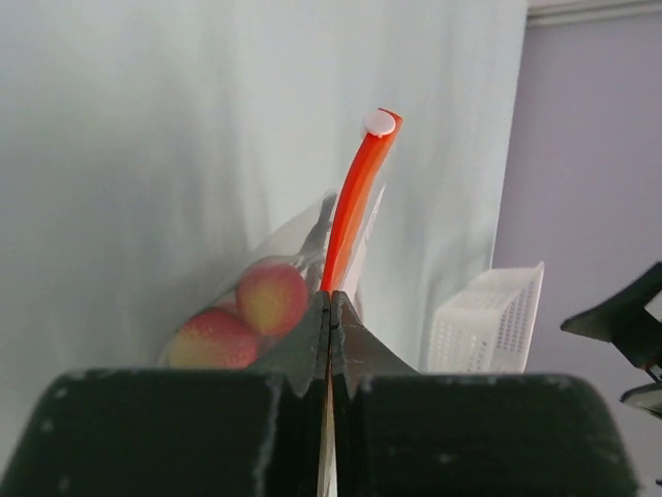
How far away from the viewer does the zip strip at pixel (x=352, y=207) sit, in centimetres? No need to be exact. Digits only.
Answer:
15
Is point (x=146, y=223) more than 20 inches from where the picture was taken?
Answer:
no
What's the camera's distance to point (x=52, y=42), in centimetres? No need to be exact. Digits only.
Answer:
17
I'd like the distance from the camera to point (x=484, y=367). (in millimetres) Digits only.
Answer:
573
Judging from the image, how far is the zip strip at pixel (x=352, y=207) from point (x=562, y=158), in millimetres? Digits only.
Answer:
839
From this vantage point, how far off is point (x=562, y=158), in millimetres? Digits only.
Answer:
826
